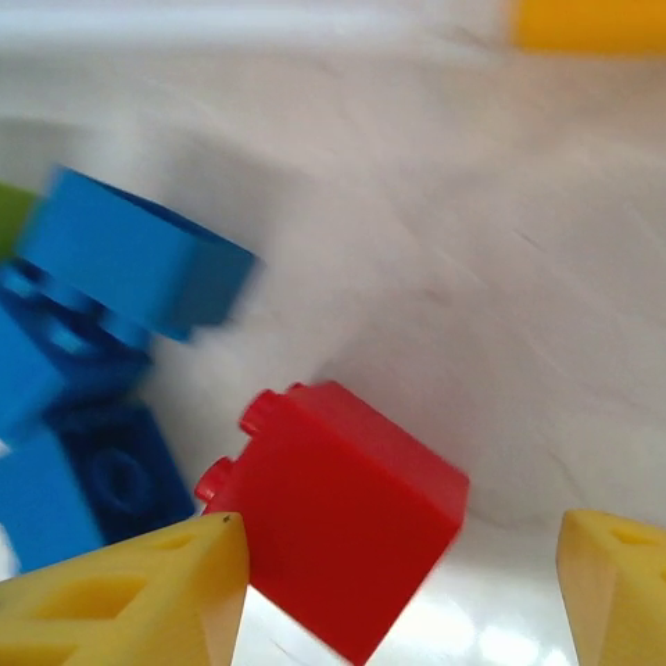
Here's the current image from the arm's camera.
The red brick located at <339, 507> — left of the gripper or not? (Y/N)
Y

